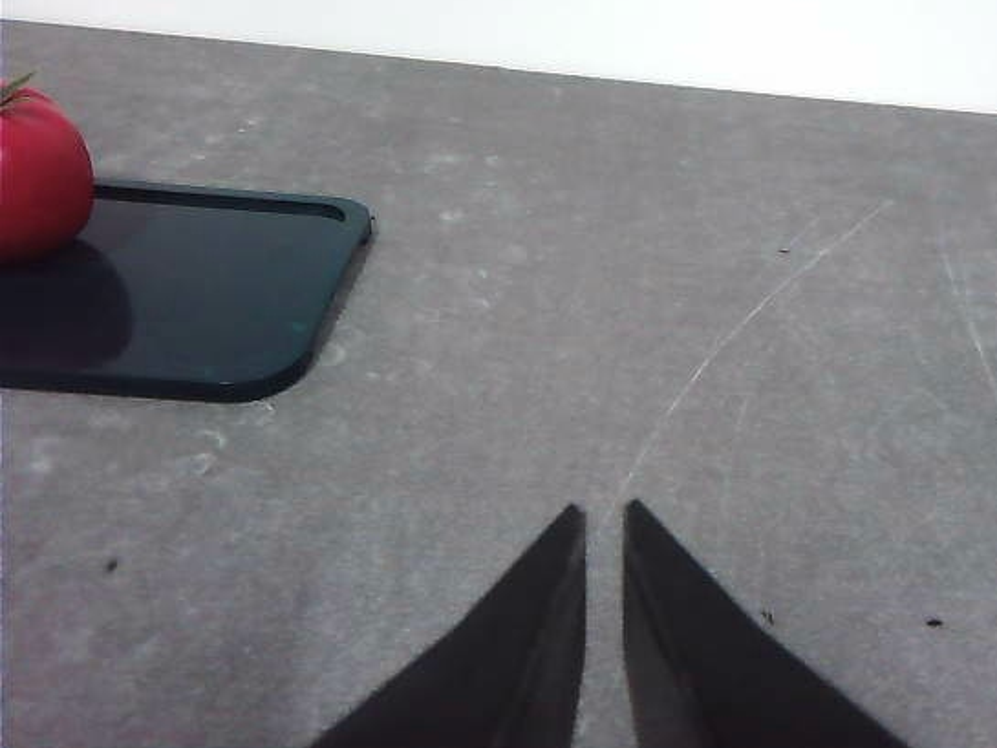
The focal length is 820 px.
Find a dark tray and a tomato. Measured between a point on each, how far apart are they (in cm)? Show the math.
Dark tray: at (192, 291), depth ~ 35.5 cm
Tomato: at (46, 172), depth ~ 33.9 cm
Difference across the image ~ 7.1 cm
Depth difference = 35.5 - 33.9 = 1.6 cm
Distance = sqrt(difference across the image**2 + depth difference**2) = sqrt(7.1**2 + 1.6**2) = 7.3 cm
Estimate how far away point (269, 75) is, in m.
0.60
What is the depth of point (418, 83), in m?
0.63
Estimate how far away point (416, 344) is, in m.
0.35
